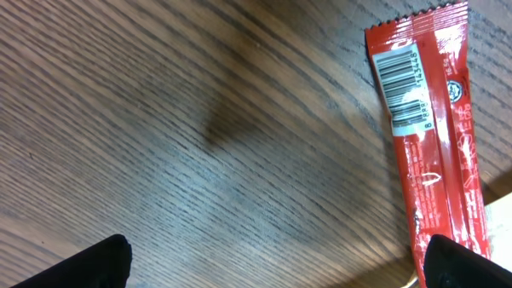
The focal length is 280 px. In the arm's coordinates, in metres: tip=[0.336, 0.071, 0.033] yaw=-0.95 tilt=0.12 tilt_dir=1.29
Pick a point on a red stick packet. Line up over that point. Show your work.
Red stick packet: at (417, 43)
Spot straight below the gripper: (278, 193)
Gap right in the picture: about 0.051 m
Gap up in the picture: about 0.068 m
Picture right, in the arm's axes = (cos(yaw), sin(yaw)) = (cos(-0.95), sin(-0.95)) = (0.582, -0.813)
Picture up, in the arm's axes = (-sin(yaw), cos(yaw)) = (0.813, 0.582)
Move = gap right * picture right + gap up * picture up = 0.051 * (0.582, -0.813) + 0.068 * (0.813, 0.582) = (0.085, -0.002) m
New position = tip + move = (0.336, 0.071) + (0.085, -0.002) = (0.421, 0.069) m
Distance to move = sqrt(0.085^2 + (-0.002)^2) = 0.085 m
Lined up before the move (within 0.02 m)? 0.085 >= 0.02, so no
